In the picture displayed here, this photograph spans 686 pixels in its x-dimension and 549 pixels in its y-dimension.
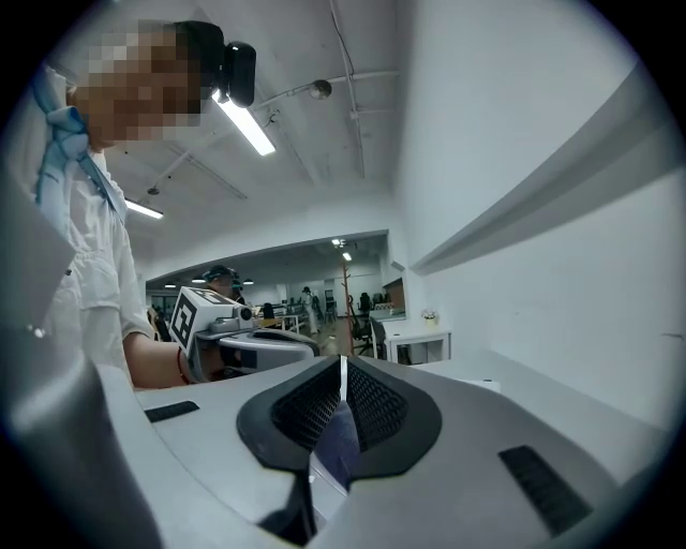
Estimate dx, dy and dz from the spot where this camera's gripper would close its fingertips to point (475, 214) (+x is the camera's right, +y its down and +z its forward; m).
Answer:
(0.640, -0.359, 0.525)

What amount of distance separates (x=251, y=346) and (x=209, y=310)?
73 mm

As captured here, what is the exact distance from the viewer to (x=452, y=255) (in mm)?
1175

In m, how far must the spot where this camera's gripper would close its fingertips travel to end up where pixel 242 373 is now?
0.12

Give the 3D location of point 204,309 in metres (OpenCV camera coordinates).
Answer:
(-0.154, 0.034, 0.144)

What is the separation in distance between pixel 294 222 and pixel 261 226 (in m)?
0.68

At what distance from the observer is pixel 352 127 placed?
1.63 metres

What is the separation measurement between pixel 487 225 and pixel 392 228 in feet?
5.43

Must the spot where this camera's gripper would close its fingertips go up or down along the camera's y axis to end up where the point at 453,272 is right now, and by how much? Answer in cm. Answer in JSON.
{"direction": "up", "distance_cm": 9.5}

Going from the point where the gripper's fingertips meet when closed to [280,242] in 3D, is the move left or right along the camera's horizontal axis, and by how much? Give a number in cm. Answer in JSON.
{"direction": "left", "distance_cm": 107.6}

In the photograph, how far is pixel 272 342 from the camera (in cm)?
15.1

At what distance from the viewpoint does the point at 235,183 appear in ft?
7.96

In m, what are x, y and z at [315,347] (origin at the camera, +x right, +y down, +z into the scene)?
(-0.029, 0.070, 0.154)

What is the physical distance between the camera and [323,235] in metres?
2.49

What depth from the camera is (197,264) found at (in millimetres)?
2872

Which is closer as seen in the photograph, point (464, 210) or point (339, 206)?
point (464, 210)

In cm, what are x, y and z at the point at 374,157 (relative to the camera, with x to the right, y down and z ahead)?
(45.1, -181.7, 208.5)

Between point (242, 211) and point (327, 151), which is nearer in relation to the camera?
point (327, 151)

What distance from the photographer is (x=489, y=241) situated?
0.71m

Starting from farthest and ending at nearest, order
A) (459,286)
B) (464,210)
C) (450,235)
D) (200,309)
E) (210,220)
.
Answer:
(210,220) → (459,286) → (450,235) → (464,210) → (200,309)

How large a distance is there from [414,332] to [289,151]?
2.88m

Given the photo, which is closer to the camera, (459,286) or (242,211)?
(459,286)

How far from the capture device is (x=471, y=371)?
0.60 meters

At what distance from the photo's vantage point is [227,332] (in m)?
0.15

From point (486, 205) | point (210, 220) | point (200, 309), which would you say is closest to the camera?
point (200, 309)

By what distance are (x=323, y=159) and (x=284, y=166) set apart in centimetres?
65.9

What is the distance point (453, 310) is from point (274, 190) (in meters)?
3.35
